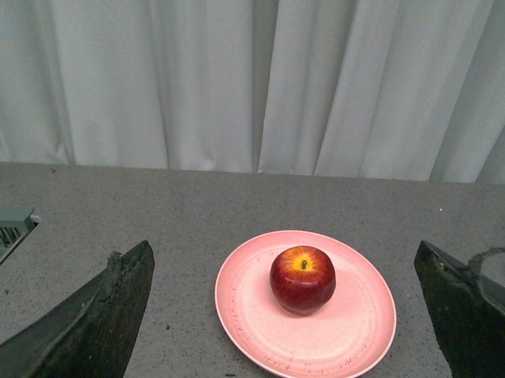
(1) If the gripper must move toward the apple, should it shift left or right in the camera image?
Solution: right
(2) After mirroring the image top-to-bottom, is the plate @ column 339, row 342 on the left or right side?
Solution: right
